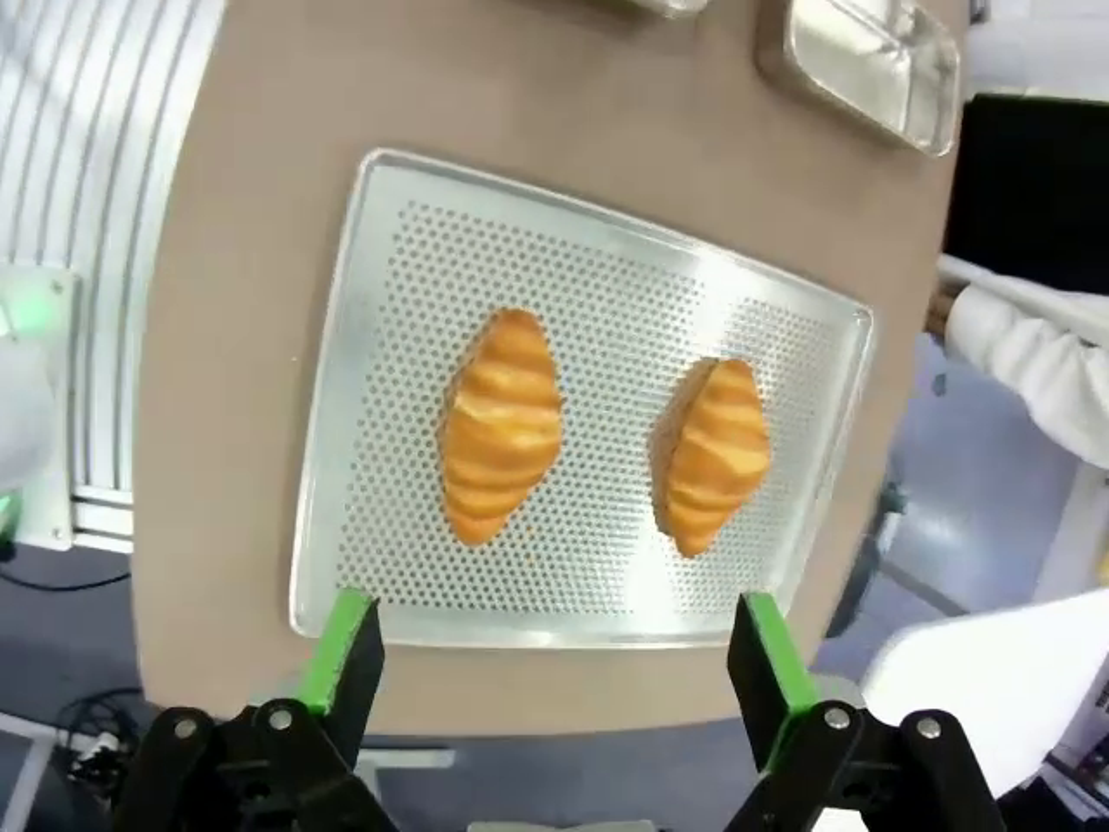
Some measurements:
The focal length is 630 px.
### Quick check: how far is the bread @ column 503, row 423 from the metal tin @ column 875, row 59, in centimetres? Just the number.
43.5

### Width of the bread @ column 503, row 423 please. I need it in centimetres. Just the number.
6.9

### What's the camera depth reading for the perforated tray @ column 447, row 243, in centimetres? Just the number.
35.9

